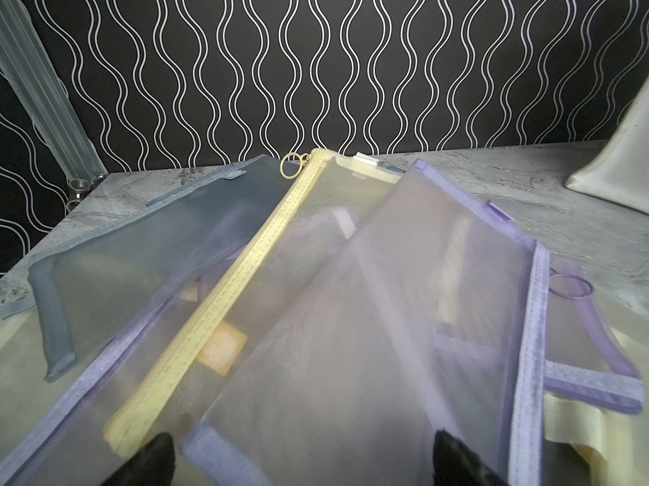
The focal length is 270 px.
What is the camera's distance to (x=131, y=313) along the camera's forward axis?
0.180 meters

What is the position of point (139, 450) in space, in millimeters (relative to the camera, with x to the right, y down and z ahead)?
(-55, 57, 79)

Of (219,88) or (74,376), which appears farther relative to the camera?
(219,88)

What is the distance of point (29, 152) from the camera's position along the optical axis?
1.003ft

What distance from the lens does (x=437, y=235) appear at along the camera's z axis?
200 millimetres

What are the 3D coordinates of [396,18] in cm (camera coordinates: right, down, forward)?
(9.6, -28.4, 36.2)

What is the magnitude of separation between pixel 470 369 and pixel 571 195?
290 mm

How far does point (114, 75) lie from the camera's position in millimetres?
351

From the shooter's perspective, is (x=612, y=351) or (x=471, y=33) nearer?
(x=612, y=351)

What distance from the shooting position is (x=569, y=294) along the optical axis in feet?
0.598

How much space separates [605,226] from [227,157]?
18.61 inches

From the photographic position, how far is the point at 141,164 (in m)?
0.421

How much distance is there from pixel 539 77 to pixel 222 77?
1.534 ft

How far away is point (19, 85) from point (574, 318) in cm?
56.8

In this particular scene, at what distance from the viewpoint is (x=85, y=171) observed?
0.377m

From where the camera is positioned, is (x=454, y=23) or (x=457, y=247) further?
(x=454, y=23)

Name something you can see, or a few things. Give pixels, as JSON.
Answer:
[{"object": "purple mesh pencil pouch", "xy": [385, 314]}, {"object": "blue-grey mesh pouch", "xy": [134, 252]}, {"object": "yellow mesh pouch", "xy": [259, 270]}]

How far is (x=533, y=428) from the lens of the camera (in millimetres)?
135
